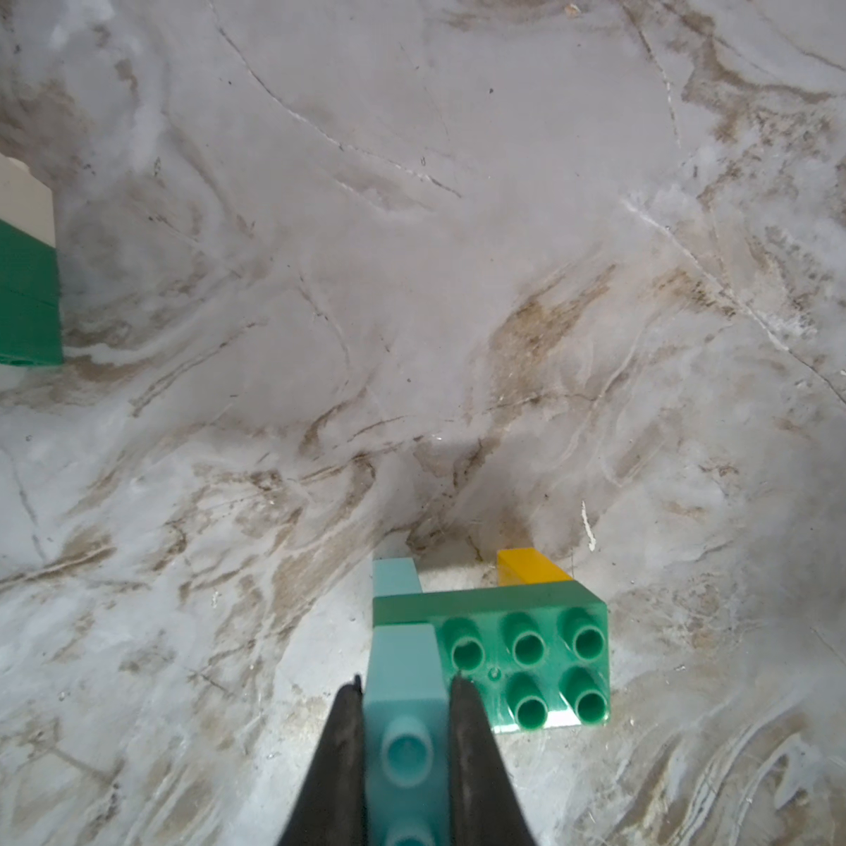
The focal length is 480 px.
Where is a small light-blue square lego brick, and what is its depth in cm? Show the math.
Location: (405, 682)
Opposite edges: (365, 735), (447, 734)
Span in pixels = √((447 - 365)² + (735 - 734)²) = 82 px
Physical span ≈ 1.3 cm
Depth = focal length × physical span / span in pixels = 480 × 1.3 / 82 = 7.6 cm
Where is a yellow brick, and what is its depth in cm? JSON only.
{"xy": [522, 565], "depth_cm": 16.5}
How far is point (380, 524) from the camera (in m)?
0.18
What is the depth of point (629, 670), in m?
0.19
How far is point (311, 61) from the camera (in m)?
0.17
